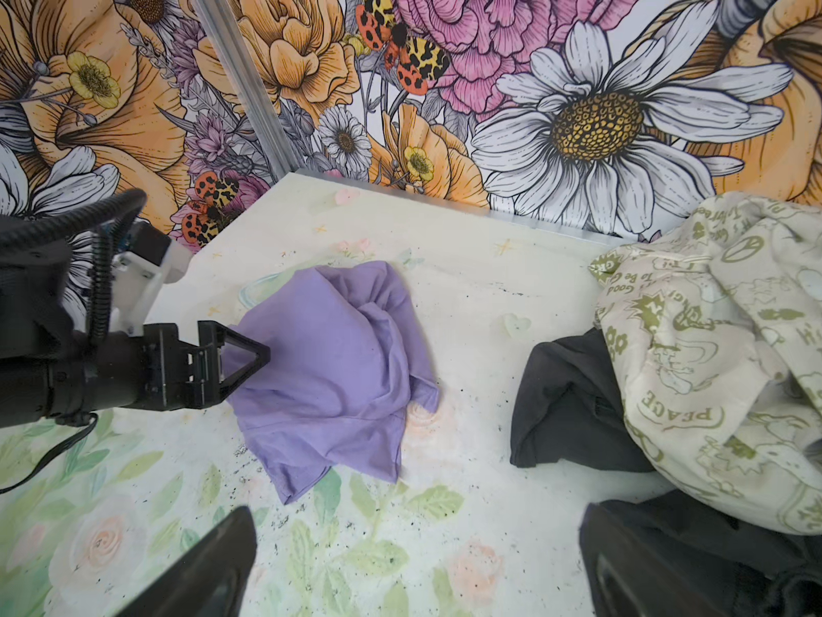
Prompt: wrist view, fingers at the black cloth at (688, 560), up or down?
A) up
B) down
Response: B

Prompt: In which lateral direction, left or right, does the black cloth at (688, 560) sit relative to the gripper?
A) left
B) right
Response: B

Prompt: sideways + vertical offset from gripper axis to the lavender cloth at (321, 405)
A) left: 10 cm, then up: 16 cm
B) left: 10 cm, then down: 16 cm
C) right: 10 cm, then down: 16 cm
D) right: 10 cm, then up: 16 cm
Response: B

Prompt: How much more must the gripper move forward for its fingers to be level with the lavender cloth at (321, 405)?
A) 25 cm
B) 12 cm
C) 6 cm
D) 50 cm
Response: A

